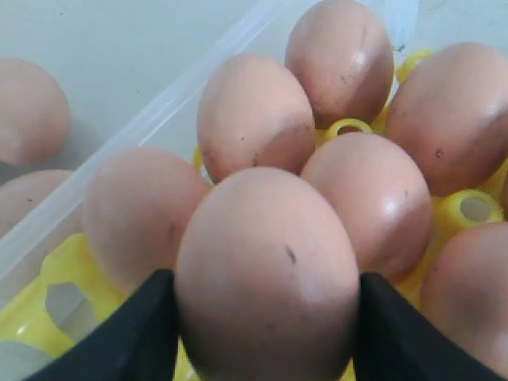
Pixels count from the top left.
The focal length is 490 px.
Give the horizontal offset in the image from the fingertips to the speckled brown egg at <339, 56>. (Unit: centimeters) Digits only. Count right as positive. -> 2.6
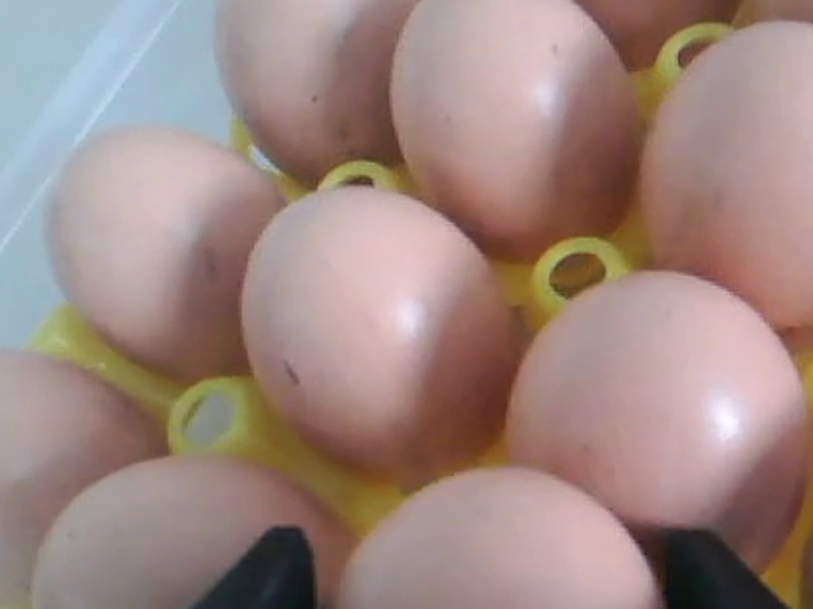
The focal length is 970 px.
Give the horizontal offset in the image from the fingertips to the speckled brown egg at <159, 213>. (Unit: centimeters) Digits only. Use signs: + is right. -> -5.6
